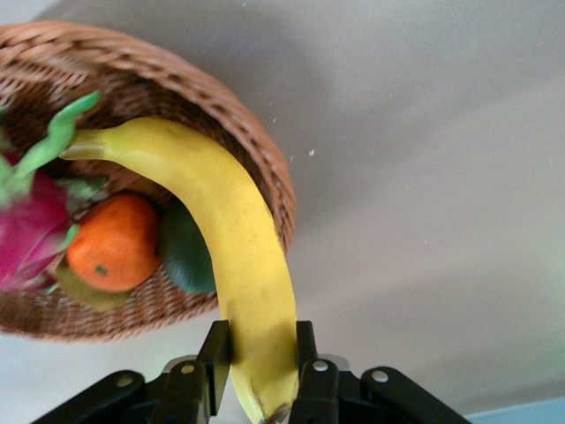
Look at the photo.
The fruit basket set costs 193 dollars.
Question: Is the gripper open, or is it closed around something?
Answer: Closed around a banana

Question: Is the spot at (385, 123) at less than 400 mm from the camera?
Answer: Yes

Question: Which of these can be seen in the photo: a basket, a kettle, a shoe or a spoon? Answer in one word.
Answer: Basket

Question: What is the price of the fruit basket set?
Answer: 193 dollars

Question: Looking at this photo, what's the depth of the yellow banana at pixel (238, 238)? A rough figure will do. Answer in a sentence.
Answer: Looking through the camera, the yellow banana at pixel (238, 238) is about 160 mm away.

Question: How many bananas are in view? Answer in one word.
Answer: One

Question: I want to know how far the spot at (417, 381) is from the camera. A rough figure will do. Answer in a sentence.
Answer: The distance from the camera to the spot at (417, 381) is 542 mm.

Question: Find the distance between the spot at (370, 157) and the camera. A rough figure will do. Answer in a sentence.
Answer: The distance between the lens and the spot at (370, 157) is 286 mm.

